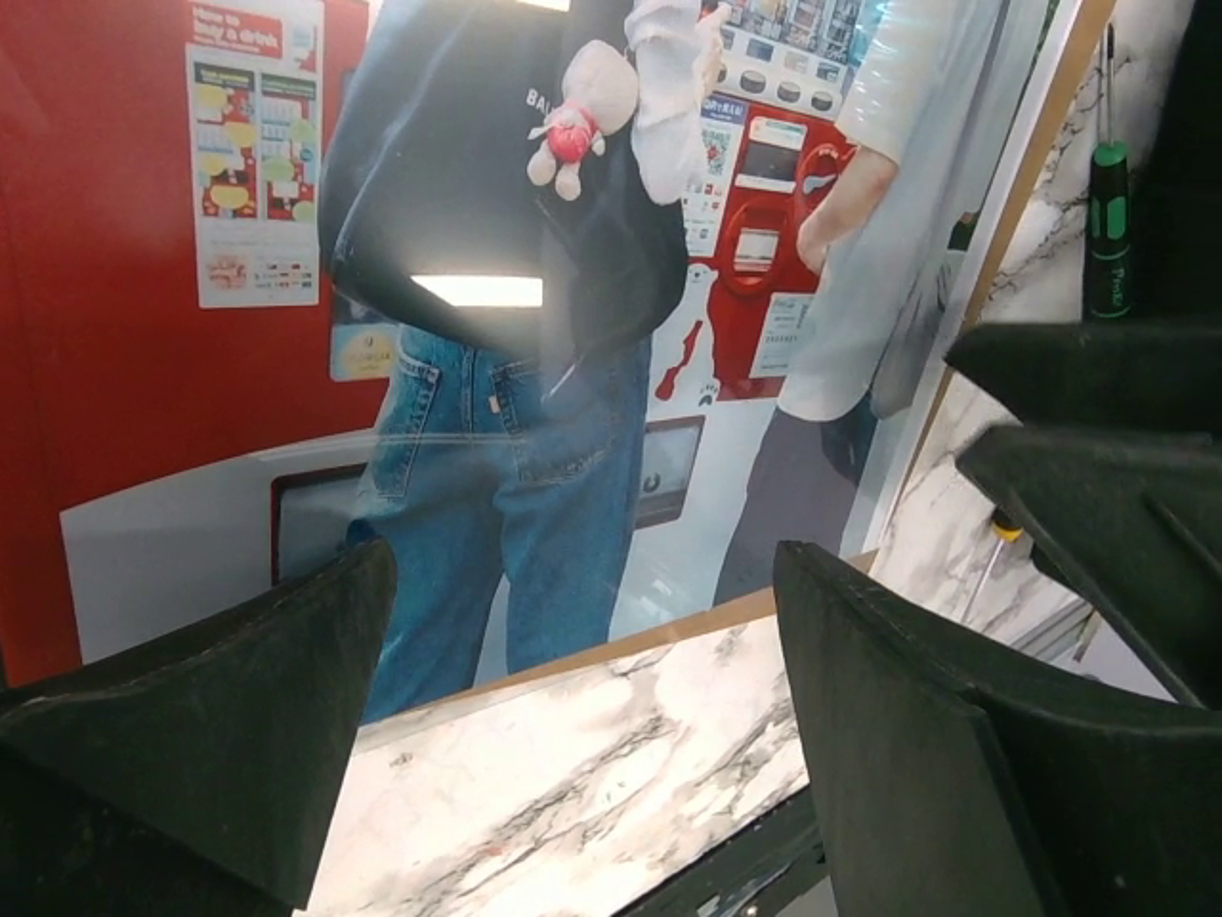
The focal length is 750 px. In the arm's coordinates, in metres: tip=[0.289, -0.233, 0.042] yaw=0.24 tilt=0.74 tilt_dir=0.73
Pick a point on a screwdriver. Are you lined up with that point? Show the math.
Screwdriver: at (1104, 276)
Spot straight below the gripper: (509, 500)
Offset right in the picture ≈ 0.292 m
Offset up in the picture ≈ -0.005 m (measured in the arm's xy plane; from this camera angle, the point appears above the landing spot)
Picture right, in the arm's axes = (cos(yaw), sin(yaw)) = (cos(0.24), sin(0.24)) = (0.971, 0.238)
Picture up, in the arm's axes = (-sin(yaw), cos(yaw)) = (-0.238, 0.971)
Move = offset right * picture right + offset up * picture up = 0.292 * (0.971, 0.238) + (-0.005) * (-0.238, 0.971) = (0.285, 0.065) m
New position = tip + move = (0.289, -0.233) + (0.285, 0.065) = (0.574, -0.168) m
Length of the move = sqrt(0.285^2 + 0.065^2) = 0.292 m
Lined up (within 0.02 m)? 0.292 >= 0.02, so no
